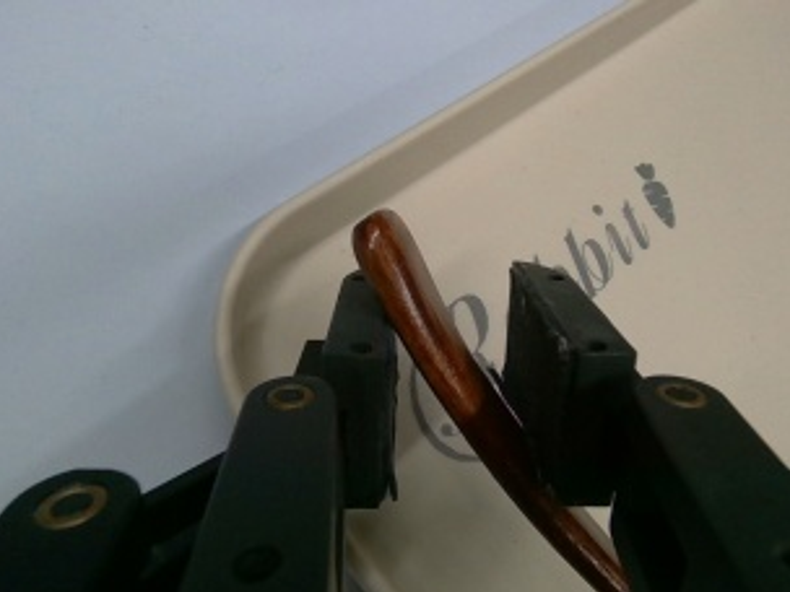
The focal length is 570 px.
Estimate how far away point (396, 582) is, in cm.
10.5
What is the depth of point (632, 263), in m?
0.146
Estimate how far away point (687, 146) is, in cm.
16.6
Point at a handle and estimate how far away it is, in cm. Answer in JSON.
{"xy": [417, 305], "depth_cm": 8.8}
